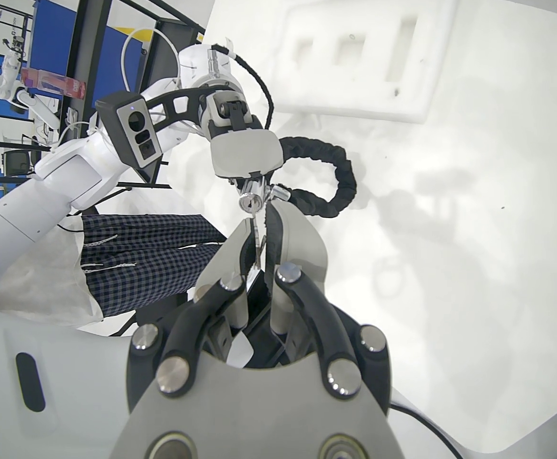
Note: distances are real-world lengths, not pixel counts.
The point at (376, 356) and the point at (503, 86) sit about 42.7 cm from each other.
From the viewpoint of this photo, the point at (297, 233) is 10.4 cm away.
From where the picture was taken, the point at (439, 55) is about 29.5 cm away.
